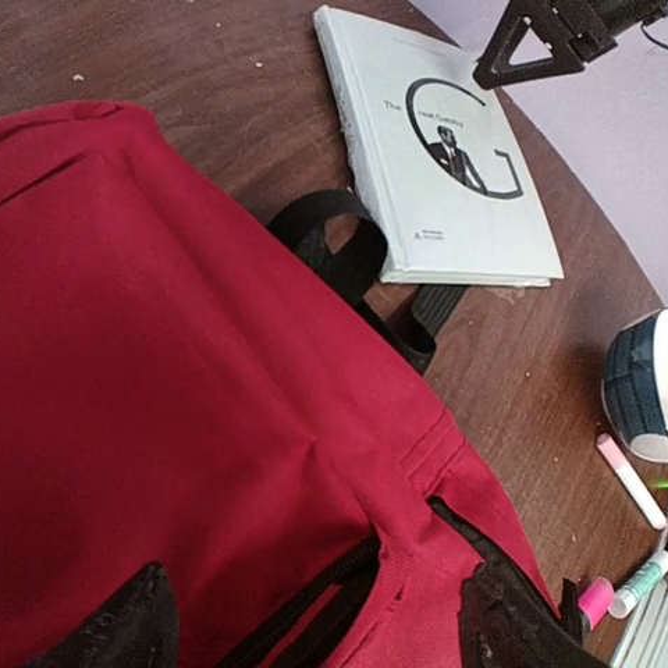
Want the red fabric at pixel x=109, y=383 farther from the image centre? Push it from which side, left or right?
right

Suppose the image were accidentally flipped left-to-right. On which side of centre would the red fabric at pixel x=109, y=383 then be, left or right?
right

